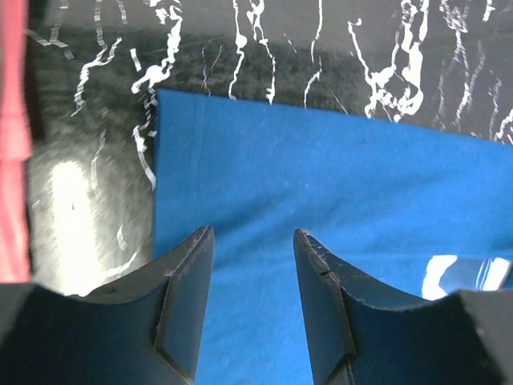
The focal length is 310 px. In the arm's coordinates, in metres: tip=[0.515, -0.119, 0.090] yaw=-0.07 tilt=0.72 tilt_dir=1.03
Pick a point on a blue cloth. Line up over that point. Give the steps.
Blue cloth: pixel (393, 196)
Where the gripper would land: (218, 202)
Gap right in the image ≈ 0.152 m
Gap up in the image ≈ -0.007 m
Image right, in the arm's axes = (cos(yaw), sin(yaw)) = (cos(-0.07), sin(-0.07)) = (0.998, -0.070)
Image up, in the arm's axes = (-sin(yaw), cos(yaw)) = (0.070, 0.998)
Move = gap right × image right + gap up × image up = 0.152 × (0.998, -0.070) + (-0.007) × (0.070, 0.998) = (0.151, -0.018) m
New position = tip + move = (0.515, -0.119) + (0.151, -0.018) = (0.666, -0.137) m
Distance to move = √(0.151² + (-0.018)²) = 0.152 m
Lined up before the move (within 0.02 m)? 0.152 ≥ 0.02, so no
